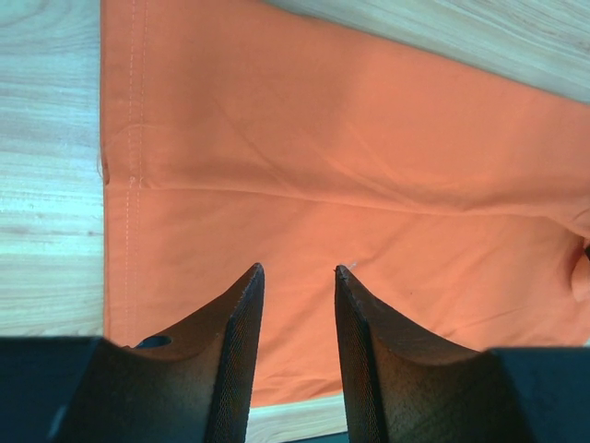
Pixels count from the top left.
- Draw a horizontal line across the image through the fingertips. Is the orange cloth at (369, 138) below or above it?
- Above.
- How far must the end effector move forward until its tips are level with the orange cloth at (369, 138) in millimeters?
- 132 millimetres.
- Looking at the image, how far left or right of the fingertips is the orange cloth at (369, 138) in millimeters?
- Right 49 millimetres.
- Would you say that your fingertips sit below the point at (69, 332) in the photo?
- No.
